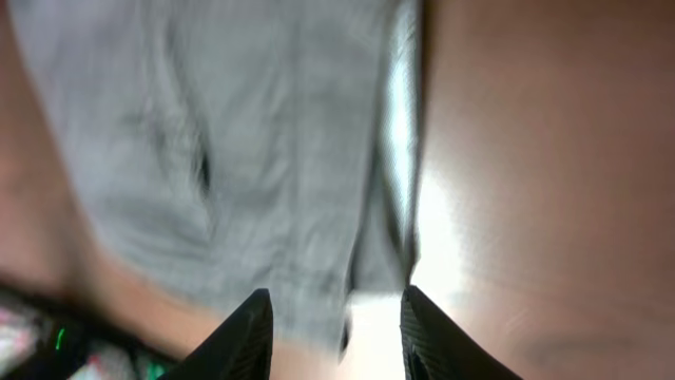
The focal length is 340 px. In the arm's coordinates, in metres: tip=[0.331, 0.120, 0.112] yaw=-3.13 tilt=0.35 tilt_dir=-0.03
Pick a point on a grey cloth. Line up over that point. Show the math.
Grey cloth: pixel (209, 95)
Where the gripper would land: (408, 167)
Error right in the picture ~ -0.138 m
Error up in the picture ~ 0.034 m
Picture right, in the arm's axes = (cos(yaw), sin(yaw)) = (cos(-3.13), sin(-3.13)) = (-1.000, -0.012)
Picture up, in the arm's axes = (-sin(yaw), cos(yaw)) = (0.012, -1.000)
Move = error right * picture right + error up * picture up = -0.138 * (-1.000, -0.012) + 0.034 * (0.012, -1.000) = (0.138, -0.032) m
New position = tip + move = (0.331, 0.120) + (0.138, -0.032) = (0.469, 0.088) m
Distance to move = sqrt(0.138**2 + (-0.032)**2) = 0.142 m
Lined up before the move (within 0.02 m)? 0.142 >= 0.02, so no
